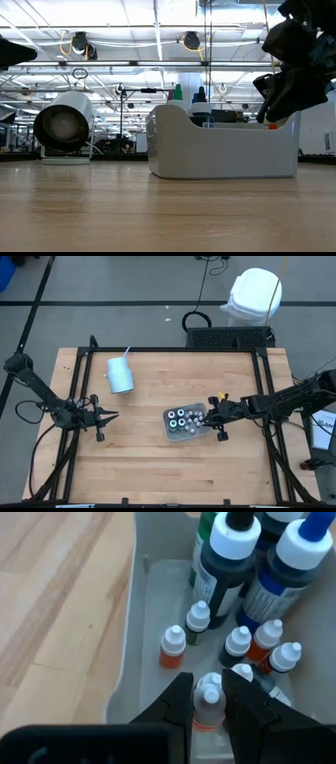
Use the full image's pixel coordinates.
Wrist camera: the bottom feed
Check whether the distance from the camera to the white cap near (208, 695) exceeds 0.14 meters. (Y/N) N
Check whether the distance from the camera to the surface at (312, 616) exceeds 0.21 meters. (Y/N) N
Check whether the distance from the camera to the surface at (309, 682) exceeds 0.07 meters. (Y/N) Y
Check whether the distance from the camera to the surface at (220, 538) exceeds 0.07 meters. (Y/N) Y
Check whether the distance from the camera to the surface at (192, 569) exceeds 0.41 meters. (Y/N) N
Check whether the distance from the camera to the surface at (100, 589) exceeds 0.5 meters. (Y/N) N
